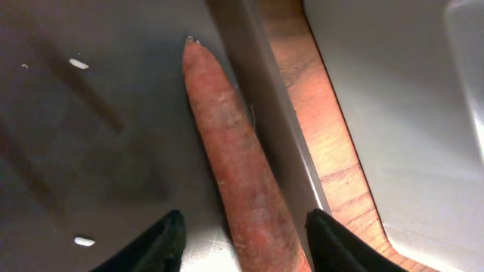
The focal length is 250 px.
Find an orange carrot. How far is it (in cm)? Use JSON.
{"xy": [262, 230], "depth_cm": 9.1}
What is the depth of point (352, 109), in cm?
12.5
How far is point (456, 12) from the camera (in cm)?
7.4
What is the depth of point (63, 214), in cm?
9.3
